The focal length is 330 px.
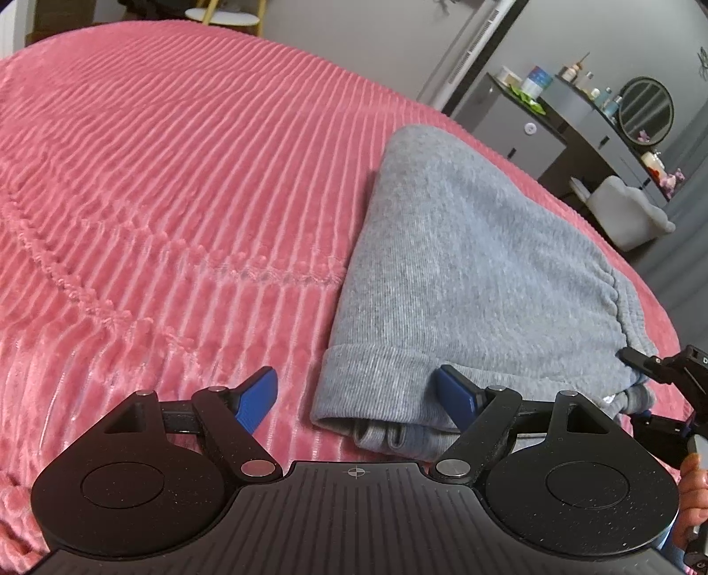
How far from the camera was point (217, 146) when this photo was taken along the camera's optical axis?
235 millimetres

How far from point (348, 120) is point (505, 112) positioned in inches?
45.18

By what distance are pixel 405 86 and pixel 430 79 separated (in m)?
0.142

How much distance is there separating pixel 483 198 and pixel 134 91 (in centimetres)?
34.5

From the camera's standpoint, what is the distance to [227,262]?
189mm

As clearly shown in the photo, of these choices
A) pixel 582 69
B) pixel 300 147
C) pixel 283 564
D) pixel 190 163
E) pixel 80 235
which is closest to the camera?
pixel 283 564

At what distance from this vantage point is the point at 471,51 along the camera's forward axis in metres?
1.085

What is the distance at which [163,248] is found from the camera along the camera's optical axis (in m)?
0.173

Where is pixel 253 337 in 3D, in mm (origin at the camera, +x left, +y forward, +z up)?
(54, 170, -21)

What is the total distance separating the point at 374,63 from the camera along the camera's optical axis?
4.701ft

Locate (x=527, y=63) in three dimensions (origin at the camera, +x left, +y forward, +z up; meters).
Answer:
(-0.847, 1.176, 1.150)

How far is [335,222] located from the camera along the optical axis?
24.5 centimetres

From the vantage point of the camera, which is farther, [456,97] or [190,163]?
[456,97]

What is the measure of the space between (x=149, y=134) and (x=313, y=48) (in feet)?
5.467

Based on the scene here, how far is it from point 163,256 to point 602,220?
1.661 meters

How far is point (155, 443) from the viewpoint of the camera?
6.4cm

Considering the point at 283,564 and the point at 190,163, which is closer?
the point at 283,564

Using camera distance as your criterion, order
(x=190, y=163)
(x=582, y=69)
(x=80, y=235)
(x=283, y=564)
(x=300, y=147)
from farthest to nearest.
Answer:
(x=582, y=69) > (x=300, y=147) > (x=190, y=163) > (x=80, y=235) > (x=283, y=564)

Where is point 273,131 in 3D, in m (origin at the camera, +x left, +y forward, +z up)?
(0.076, 0.274, 0.152)

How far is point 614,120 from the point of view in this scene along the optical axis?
114.6 centimetres

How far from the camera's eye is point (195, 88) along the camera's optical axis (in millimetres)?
269

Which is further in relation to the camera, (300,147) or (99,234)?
(300,147)

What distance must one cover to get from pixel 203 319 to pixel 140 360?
0.043m
